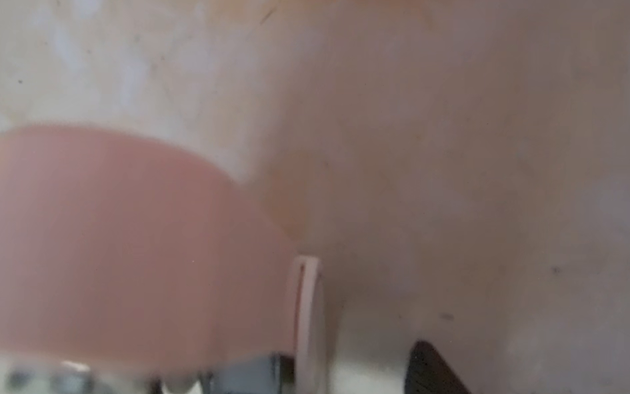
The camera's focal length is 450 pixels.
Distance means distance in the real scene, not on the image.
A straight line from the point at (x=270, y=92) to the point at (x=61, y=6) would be 2.0 inches long.
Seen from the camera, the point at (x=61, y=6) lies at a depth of 3.5 inches.
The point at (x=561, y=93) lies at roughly 3.3 inches from the camera.
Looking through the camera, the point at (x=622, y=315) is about 3.8 inches away.
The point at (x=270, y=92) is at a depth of 3.5 inches.
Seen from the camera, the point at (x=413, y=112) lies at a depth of 3.5 inches.
